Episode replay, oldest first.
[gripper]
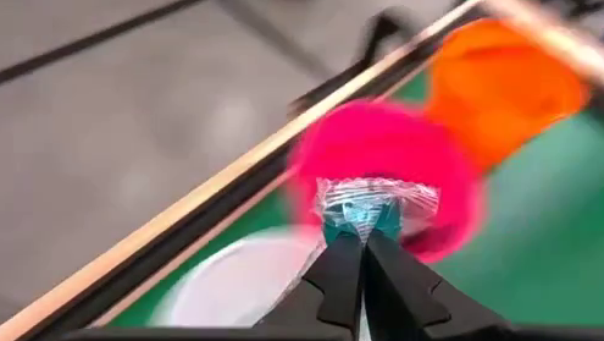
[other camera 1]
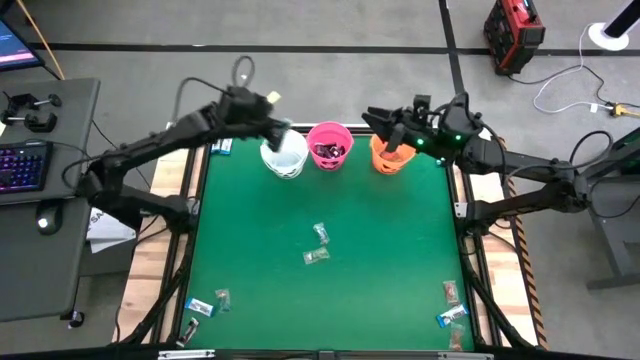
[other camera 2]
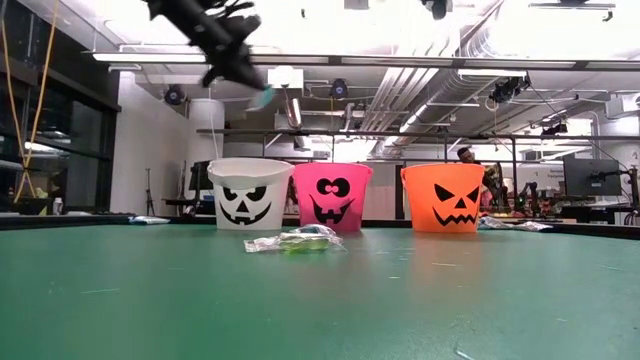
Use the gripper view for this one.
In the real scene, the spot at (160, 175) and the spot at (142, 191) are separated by 0.3 ft, point to point.
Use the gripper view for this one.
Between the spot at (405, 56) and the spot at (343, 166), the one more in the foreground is the spot at (343, 166).
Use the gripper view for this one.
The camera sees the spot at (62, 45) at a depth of 5.4 ft.
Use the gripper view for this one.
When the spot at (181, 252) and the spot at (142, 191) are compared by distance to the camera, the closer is the spot at (181, 252).
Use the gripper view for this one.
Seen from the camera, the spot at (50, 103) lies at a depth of 4.8 ft.
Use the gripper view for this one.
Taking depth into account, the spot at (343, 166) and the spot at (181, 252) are 0.5 ft apart.
